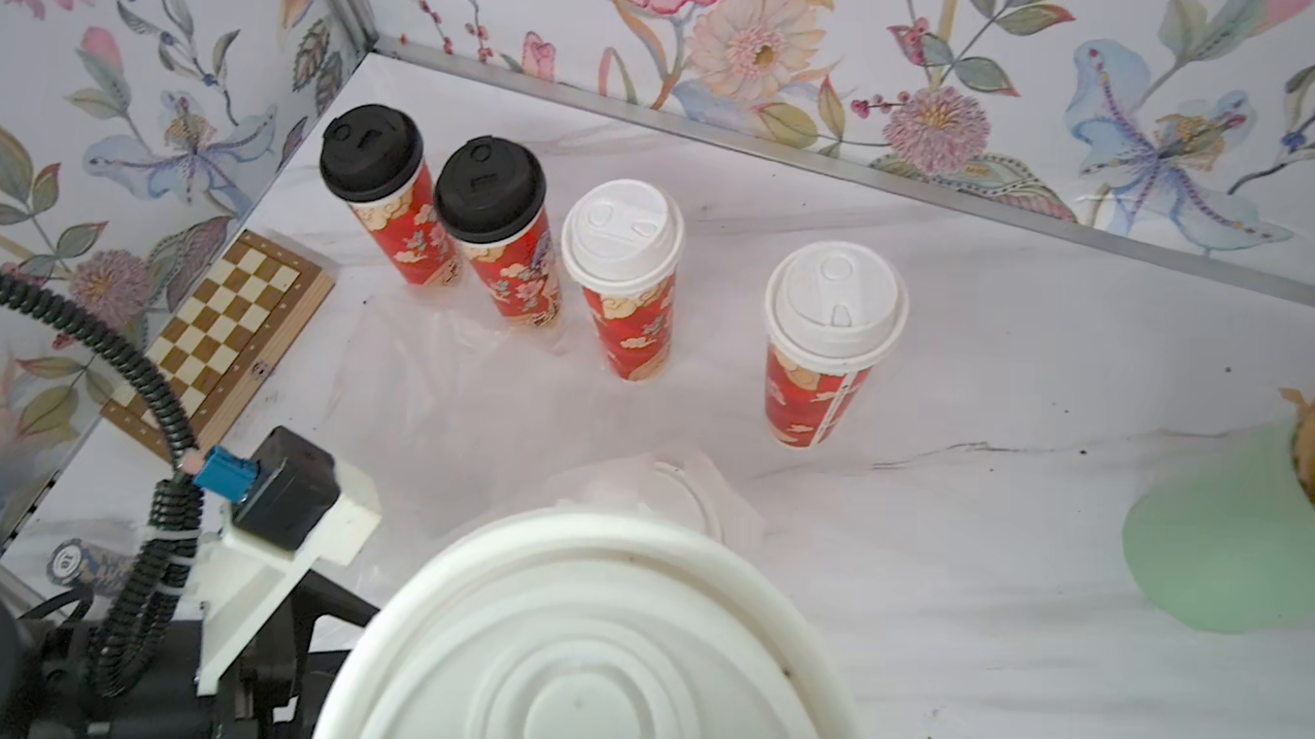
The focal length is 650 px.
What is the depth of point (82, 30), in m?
0.630
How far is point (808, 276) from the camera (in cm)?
42.2
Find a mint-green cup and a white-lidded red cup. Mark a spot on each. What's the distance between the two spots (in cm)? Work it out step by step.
Mint-green cup: pixel (1237, 558), depth ≈ 40.8 cm
White-lidded red cup: pixel (835, 303), depth ≈ 41.2 cm
Difference across the image ≈ 29.3 cm
Depth difference = 41.2 − 40.8 = 0.4 cm
Distance = √(difference across the image² + depth difference²) = √(29.3² + 0.4²) = 29.3 cm
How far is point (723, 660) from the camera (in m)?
0.087
